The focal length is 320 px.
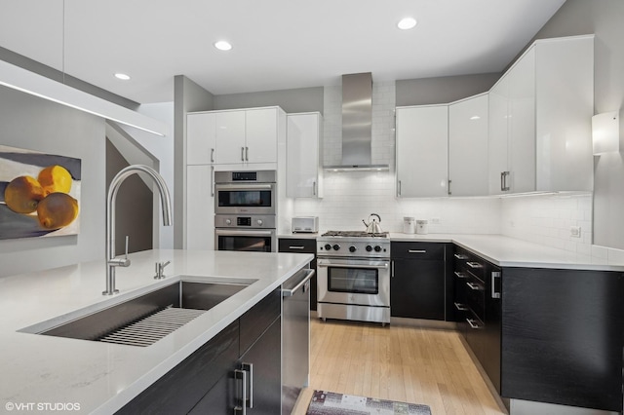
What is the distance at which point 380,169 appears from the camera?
3785 mm

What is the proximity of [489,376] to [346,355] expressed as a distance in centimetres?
107

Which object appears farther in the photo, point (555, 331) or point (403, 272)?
point (403, 272)

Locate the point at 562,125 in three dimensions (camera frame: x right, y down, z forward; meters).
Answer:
(1.67, -0.55, 2.14)

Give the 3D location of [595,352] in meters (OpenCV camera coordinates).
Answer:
(1.61, 0.82, 1.82)

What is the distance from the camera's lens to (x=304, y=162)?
3820 mm

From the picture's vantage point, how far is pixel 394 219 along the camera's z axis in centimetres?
393

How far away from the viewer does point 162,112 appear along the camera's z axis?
521 centimetres

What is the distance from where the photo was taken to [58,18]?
2633 mm

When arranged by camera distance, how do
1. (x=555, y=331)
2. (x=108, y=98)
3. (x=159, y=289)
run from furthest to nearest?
(x=108, y=98) → (x=555, y=331) → (x=159, y=289)

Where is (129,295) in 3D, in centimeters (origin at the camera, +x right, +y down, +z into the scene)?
(-71, 34, 125)

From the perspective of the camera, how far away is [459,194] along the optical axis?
3418mm

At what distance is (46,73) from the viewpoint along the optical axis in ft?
11.4

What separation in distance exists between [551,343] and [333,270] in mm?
1973

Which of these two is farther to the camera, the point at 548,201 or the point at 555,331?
the point at 548,201

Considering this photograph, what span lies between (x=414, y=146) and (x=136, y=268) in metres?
2.98

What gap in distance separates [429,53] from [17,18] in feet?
11.9

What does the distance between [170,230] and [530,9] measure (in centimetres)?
517

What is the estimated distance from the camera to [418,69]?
11.8ft

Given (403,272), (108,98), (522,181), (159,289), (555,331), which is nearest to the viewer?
(159,289)

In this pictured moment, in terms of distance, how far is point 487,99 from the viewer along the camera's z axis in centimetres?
313

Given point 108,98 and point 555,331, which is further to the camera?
point 108,98

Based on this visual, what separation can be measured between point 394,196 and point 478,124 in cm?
119
